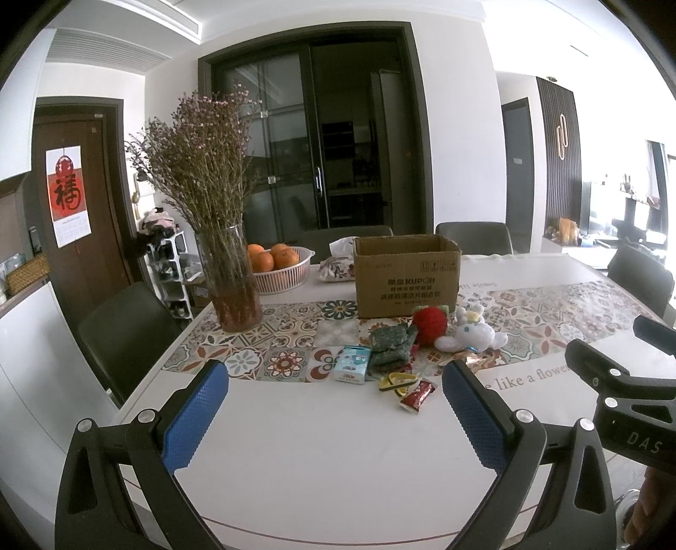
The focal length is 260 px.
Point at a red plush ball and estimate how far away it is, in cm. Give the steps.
Pixel: (430, 321)
Edges: (426, 307), (434, 342)
Apparent size = √((434 - 426)² + (342 - 307)²) = 36 px
Physical size ≈ 6.5 cm
Depth = focal length × physical size / apparent size = 260 × 6.5 / 36 = 46.9 cm
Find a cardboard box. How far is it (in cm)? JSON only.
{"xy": [400, 273], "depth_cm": 52.9}
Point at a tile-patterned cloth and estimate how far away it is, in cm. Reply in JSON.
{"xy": [296, 344], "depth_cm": 52.7}
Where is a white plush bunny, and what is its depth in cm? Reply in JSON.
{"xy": [472, 333], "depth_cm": 41.3}
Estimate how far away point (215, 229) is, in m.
0.488
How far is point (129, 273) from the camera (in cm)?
157.7
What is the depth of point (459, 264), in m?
0.509
